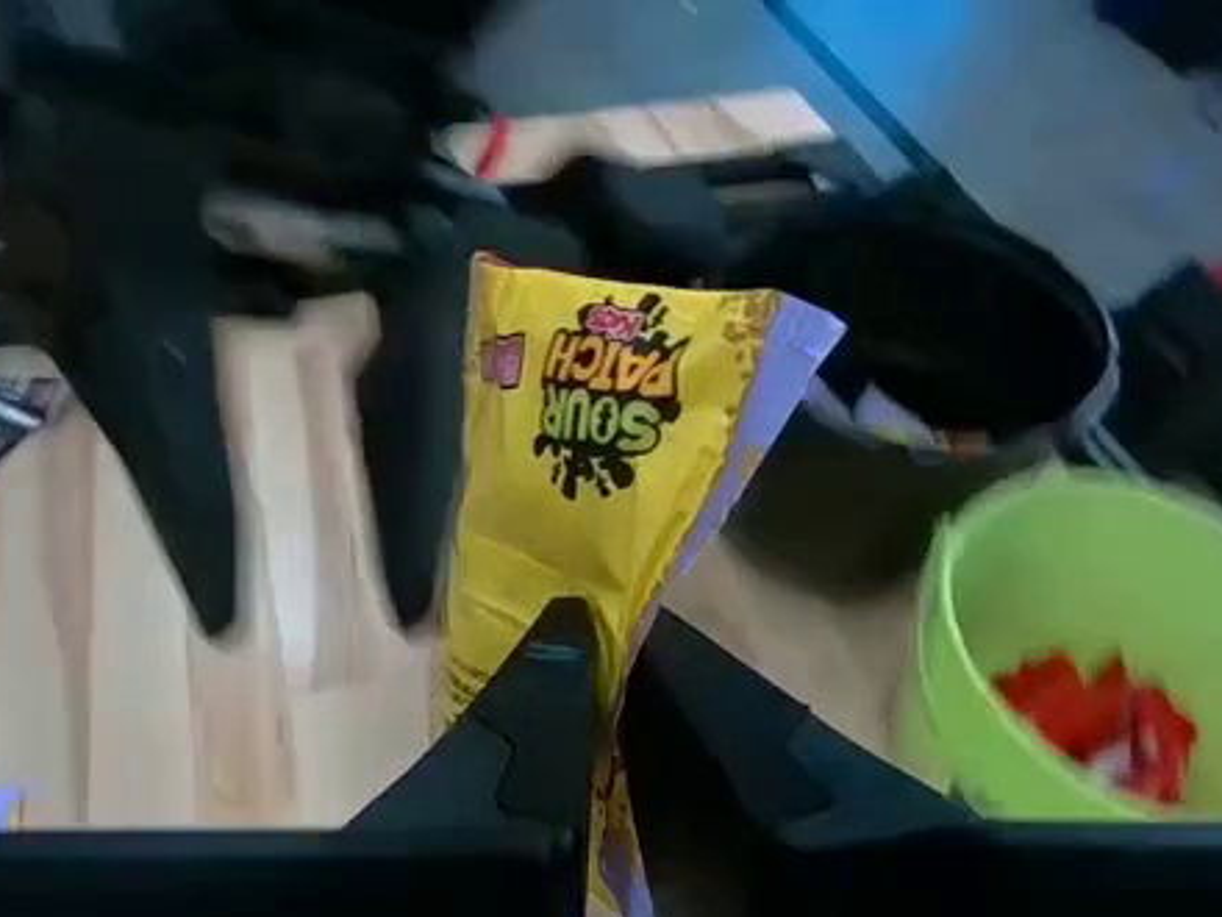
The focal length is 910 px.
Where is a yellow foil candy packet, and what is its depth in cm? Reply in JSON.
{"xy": [637, 379], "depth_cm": 9.7}
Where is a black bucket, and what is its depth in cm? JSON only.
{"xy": [981, 334], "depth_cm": 46.4}
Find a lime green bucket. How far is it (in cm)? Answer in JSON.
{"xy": [1087, 565], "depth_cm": 38.7}
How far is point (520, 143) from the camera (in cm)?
71.8
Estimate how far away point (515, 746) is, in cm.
6.9
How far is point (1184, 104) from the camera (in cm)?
264.7
